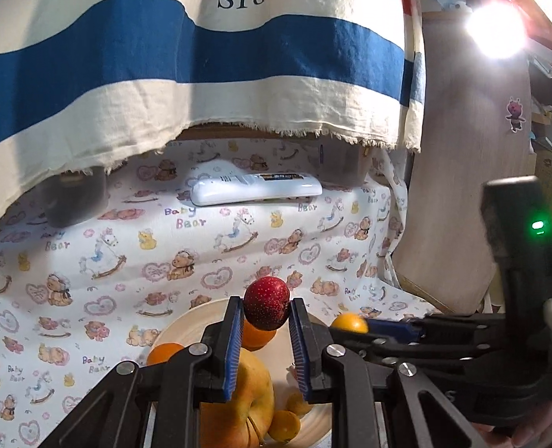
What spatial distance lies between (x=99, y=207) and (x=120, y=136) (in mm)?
127

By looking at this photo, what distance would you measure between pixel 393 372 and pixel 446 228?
34.6cm

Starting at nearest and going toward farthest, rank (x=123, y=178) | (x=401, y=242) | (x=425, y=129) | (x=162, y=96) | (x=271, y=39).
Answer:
(x=162, y=96) → (x=271, y=39) → (x=123, y=178) → (x=425, y=129) → (x=401, y=242)

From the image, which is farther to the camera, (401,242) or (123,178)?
(401,242)

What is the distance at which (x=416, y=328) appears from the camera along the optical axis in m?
0.135

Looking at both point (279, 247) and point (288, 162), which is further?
point (288, 162)

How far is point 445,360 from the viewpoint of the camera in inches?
2.81

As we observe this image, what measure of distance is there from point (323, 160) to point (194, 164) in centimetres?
18.2

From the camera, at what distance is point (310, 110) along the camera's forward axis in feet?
0.628

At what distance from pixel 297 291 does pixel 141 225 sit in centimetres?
23.2

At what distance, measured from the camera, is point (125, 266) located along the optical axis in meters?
0.181

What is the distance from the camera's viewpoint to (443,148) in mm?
300

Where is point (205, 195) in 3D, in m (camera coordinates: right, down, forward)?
(-0.065, -0.027, 0.218)

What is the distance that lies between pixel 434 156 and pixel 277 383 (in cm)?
38.6

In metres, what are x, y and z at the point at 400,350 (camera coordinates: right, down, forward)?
(0.061, 0.059, 0.092)

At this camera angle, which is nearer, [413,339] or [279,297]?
[279,297]

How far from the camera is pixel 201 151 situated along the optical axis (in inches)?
12.58

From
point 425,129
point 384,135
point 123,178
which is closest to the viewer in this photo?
point 384,135

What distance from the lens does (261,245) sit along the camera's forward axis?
0.261 metres

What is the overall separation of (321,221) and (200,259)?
152mm

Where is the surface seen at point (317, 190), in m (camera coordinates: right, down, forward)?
(0.045, -0.037, 0.260)

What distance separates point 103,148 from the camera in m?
0.105

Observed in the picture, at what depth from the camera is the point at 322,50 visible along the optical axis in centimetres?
16.6
